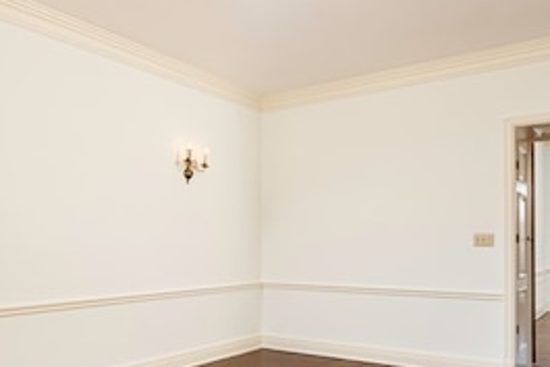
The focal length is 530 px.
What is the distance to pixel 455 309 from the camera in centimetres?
491

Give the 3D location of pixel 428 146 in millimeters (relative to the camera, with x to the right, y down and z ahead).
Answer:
(1422, -299, 5276)

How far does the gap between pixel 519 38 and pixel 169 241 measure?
11.2ft

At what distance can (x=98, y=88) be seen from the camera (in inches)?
171

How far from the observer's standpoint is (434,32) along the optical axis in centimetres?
458

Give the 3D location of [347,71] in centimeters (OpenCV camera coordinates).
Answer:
(68, -103, 551)

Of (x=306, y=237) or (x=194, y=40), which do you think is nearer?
(x=194, y=40)

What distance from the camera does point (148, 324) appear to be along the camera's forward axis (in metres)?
4.53

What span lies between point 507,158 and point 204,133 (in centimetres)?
280

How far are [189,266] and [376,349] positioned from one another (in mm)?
2042

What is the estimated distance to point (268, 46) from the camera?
480 cm

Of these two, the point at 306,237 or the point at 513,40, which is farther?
the point at 306,237

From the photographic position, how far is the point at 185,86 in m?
5.27

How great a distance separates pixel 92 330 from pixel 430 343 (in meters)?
3.10

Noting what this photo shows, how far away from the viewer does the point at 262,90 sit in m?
6.10

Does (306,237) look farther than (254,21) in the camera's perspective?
Yes

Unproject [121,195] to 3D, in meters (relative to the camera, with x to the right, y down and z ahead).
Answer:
(-1.30, 0.13, 4.41)

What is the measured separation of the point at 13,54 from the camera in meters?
3.74

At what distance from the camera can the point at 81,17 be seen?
4.11m

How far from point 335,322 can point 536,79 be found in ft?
9.40

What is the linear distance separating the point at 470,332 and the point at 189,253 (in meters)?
2.70
